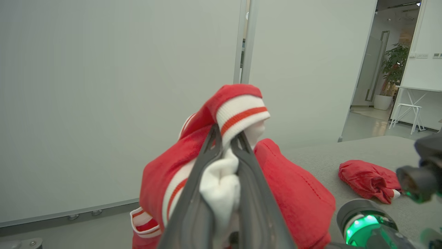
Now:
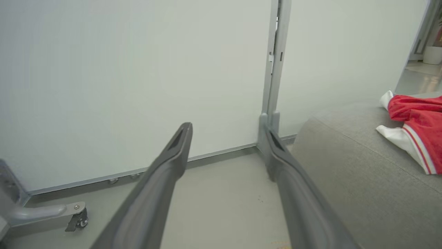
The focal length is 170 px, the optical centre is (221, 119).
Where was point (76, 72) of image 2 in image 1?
[56, 112]
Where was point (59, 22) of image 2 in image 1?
[50, 70]
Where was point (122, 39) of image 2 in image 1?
[104, 87]
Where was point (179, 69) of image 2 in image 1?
[153, 113]
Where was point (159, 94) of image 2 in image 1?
[132, 134]
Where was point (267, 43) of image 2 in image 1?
hidden
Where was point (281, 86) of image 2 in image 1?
hidden
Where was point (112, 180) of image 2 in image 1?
[72, 216]
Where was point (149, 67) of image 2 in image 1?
[125, 111]
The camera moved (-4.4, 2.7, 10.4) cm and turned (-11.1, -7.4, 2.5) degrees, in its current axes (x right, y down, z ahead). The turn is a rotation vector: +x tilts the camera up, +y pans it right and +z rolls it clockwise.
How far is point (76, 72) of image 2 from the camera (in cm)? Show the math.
In image 1: (56, 112)
Lens distortion: too large to triangulate
Depth ≈ 47.5 cm
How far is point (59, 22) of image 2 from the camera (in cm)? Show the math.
In image 1: (50, 70)
Lens distortion: too large to triangulate
Depth ≈ 41.5 cm
